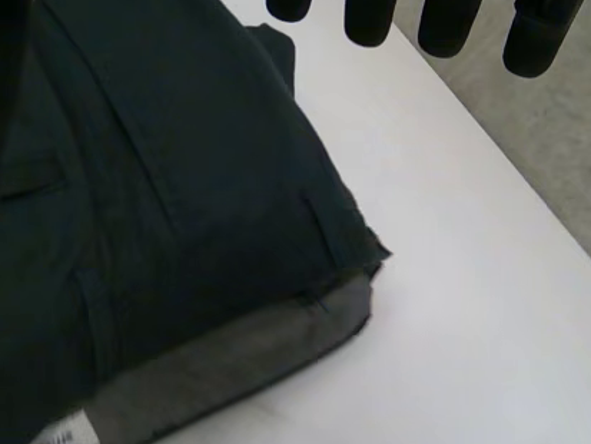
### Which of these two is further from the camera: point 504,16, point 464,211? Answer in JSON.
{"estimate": "point 504,16"}

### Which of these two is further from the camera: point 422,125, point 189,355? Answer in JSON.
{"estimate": "point 422,125"}

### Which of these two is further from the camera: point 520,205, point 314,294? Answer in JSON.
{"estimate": "point 520,205"}

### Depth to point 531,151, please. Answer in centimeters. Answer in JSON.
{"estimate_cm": 68.4}

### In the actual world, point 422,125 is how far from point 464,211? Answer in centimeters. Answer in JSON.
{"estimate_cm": 11.8}

